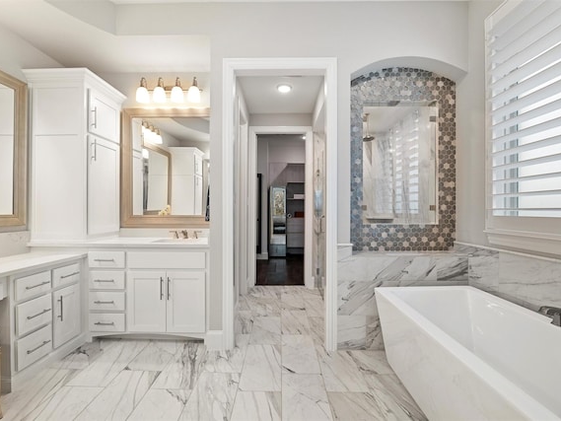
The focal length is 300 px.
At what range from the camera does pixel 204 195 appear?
3.29 metres

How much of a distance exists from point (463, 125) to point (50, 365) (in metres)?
3.80

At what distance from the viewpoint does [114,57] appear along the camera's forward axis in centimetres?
286

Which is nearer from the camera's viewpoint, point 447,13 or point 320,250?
point 447,13

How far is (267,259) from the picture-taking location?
22.6 feet

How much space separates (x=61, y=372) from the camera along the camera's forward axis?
2.16m

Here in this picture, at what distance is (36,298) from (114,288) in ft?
1.86

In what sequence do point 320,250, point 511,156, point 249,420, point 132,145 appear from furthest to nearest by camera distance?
1. point 320,250
2. point 132,145
3. point 511,156
4. point 249,420

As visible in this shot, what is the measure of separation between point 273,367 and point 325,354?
18.1 inches

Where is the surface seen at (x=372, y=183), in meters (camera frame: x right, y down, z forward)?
(0.84, -0.25, 2.79)

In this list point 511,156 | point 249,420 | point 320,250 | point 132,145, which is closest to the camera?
point 249,420

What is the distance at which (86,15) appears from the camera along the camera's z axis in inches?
91.7

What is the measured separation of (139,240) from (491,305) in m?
2.89

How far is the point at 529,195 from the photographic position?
6.16ft

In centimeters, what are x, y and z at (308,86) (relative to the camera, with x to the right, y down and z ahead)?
(31, -141, 343)

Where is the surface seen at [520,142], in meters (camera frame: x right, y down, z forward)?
(1.67, -0.47, 2.12)

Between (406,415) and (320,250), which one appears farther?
(320,250)

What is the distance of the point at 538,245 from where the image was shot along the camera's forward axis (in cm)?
184

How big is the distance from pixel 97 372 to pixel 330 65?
9.64 ft

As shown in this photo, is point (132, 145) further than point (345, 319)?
Yes

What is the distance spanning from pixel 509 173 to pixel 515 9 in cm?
108

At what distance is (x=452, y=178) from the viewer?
2.74 meters

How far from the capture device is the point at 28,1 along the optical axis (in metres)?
2.14
